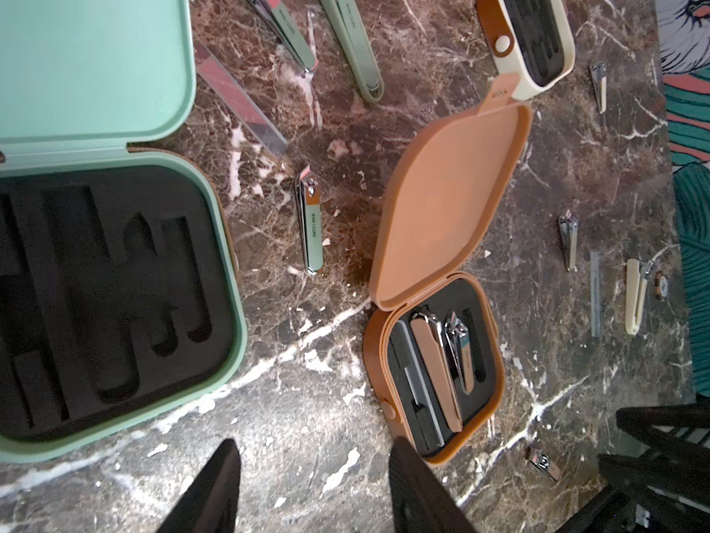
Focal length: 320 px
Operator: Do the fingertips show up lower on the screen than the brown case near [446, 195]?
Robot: yes
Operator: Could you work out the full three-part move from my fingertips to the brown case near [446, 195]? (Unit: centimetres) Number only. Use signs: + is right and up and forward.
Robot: 7, 4, 11
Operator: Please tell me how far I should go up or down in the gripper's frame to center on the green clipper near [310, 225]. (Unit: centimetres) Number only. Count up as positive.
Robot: 3
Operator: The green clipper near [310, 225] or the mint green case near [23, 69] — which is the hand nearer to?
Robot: green clipper
